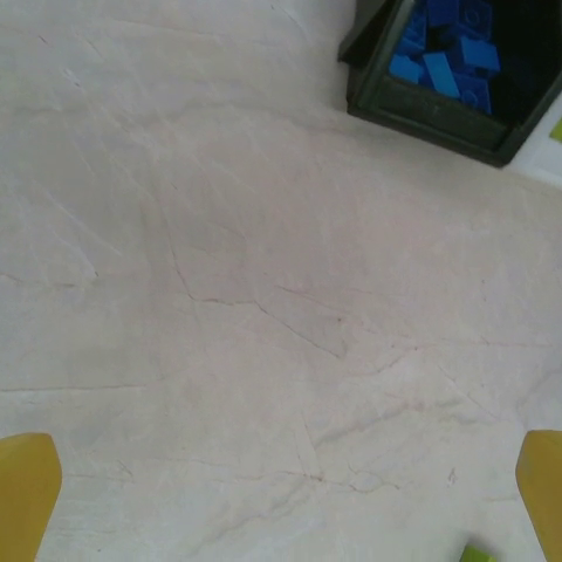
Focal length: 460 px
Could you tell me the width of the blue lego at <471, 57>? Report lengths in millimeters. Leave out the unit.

24

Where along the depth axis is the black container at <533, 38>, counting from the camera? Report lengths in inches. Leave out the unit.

11.5

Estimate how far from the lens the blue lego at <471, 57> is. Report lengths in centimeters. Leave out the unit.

30.3

